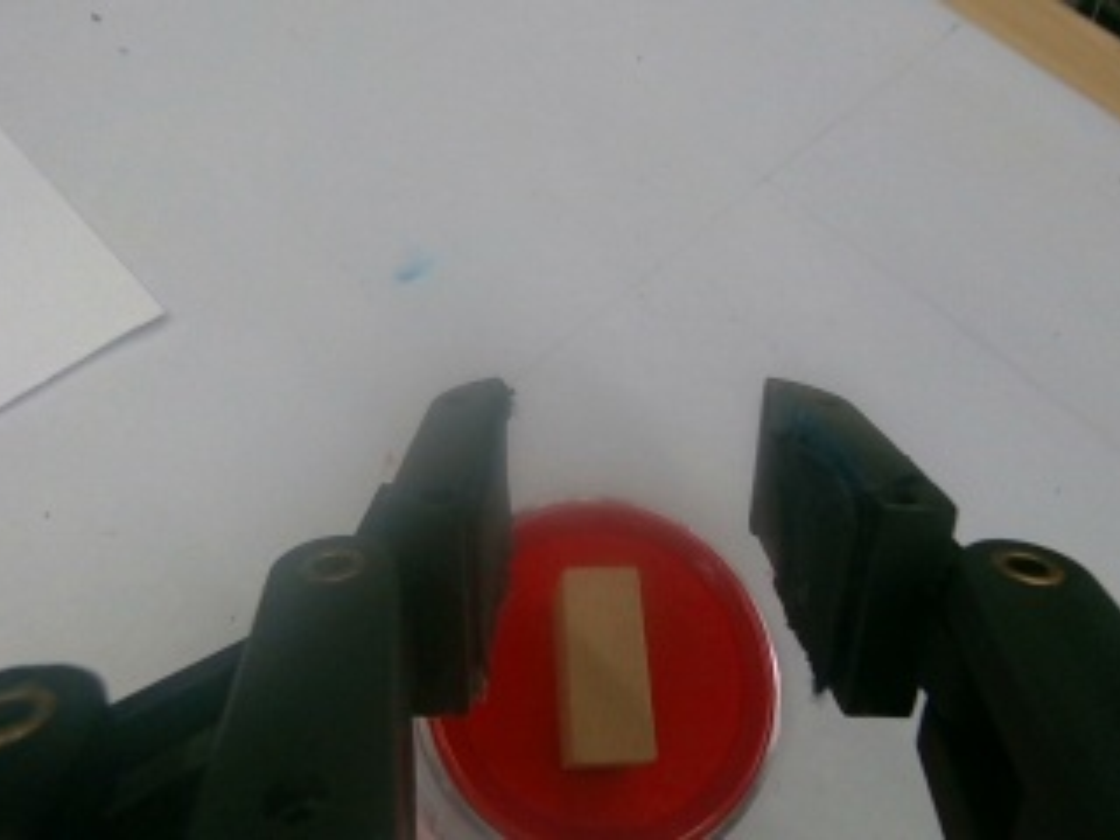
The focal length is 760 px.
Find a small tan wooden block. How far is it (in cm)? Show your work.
Pixel: (607, 726)
Edge pixels: (598, 567), (609, 766)
Apparent size = √((609 - 598)² + (766 - 567)²) = 199 px
True size ≈ 3.5 cm
Distance from the camera = focal length × true size / apparent size = 760 × 3.5 / 199 = 13.4 cm
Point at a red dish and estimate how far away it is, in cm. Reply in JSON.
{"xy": [673, 796], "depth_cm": 15.1}
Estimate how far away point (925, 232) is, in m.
0.26
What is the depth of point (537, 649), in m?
0.16
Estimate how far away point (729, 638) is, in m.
0.17
